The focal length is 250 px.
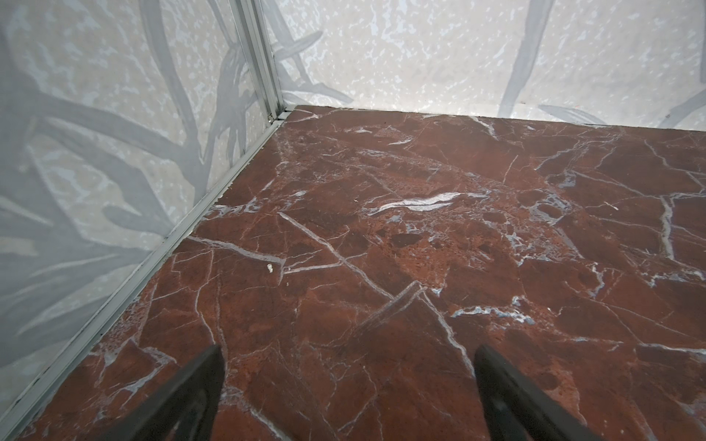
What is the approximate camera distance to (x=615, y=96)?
1.103 feet

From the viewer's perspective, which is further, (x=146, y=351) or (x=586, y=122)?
(x=586, y=122)

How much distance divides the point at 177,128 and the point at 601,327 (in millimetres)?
446

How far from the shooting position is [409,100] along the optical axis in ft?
1.344

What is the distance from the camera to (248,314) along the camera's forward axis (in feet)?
0.617

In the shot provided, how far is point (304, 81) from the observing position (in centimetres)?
43.2

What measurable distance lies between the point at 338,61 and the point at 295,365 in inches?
15.88

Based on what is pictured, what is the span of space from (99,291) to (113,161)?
0.405 ft

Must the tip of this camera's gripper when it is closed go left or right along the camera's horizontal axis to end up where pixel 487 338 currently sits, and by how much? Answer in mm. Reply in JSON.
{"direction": "right", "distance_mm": 93}

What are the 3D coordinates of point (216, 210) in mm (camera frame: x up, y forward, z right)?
(9, 265, -144)

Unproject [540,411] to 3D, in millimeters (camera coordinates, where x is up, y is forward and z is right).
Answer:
(-46, 63, 48)

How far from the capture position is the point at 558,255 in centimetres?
20.5

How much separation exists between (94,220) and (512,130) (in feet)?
1.601

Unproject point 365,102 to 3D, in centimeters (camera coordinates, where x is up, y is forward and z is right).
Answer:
(19.0, 43.1, 2.5)

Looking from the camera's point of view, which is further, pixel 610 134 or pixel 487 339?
pixel 610 134

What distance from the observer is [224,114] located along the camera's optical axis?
37.4cm

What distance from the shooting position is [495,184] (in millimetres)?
267

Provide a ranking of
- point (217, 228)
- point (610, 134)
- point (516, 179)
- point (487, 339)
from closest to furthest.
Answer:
1. point (487, 339)
2. point (217, 228)
3. point (516, 179)
4. point (610, 134)

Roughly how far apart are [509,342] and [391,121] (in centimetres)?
29.5

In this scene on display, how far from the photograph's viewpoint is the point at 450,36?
0.341 m

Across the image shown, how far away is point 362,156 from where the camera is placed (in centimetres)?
31.5

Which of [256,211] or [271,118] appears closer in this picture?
[256,211]

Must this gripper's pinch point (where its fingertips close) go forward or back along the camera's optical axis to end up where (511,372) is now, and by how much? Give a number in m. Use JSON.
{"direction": "back", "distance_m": 0.018}

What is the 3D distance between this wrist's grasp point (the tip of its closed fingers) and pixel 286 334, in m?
0.098

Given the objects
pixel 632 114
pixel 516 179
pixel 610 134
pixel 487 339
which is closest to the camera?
pixel 487 339

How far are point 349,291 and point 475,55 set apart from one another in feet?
1.168

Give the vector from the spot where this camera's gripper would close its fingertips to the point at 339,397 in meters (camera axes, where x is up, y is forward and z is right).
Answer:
(-0.051, 0.057, -0.006)
